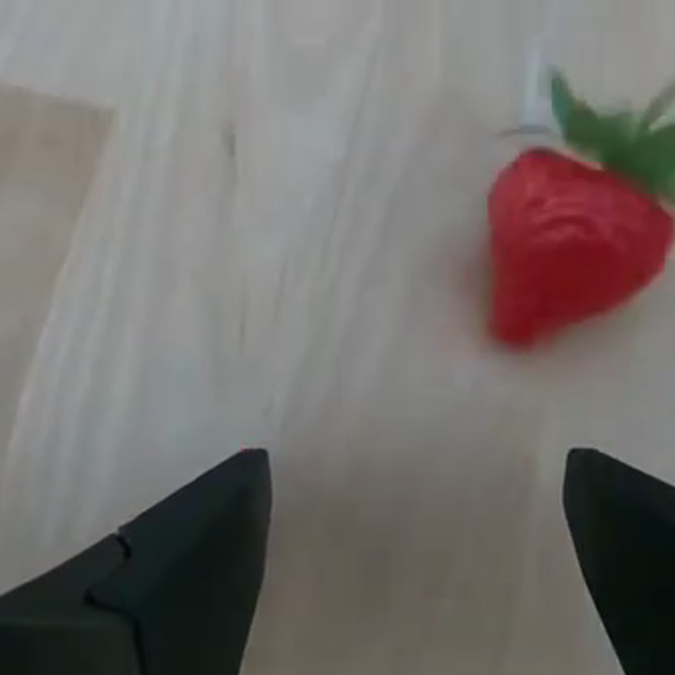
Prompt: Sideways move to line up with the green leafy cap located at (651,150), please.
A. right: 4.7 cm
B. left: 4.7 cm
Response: A

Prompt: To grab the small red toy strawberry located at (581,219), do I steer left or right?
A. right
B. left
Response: A

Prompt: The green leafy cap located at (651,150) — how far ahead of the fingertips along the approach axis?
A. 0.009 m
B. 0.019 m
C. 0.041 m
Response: C

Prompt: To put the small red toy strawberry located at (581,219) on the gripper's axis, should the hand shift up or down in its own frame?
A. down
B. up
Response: B

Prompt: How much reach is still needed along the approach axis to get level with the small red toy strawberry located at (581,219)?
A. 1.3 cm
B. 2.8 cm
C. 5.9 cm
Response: A

